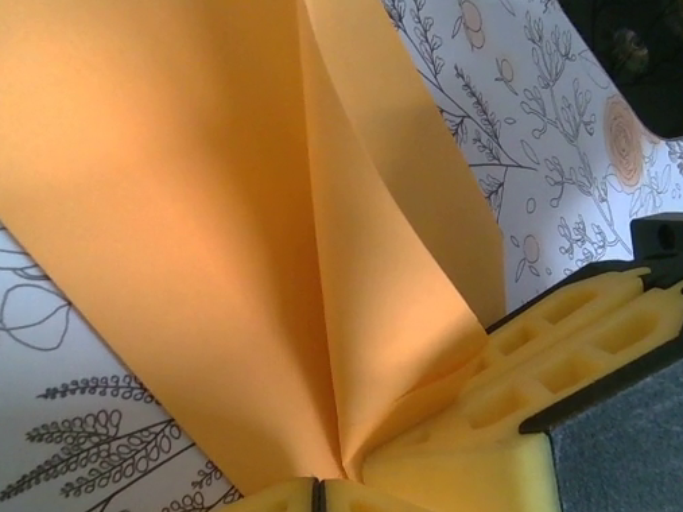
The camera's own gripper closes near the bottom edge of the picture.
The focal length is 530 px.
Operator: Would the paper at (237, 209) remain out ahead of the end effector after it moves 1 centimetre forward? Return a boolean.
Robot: True
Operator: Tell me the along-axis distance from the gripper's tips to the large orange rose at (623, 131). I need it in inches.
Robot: 6.2
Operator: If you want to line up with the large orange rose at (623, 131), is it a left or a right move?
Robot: right
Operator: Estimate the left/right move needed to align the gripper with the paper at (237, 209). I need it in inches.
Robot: left by 0.6
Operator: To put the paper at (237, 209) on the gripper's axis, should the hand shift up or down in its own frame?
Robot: up
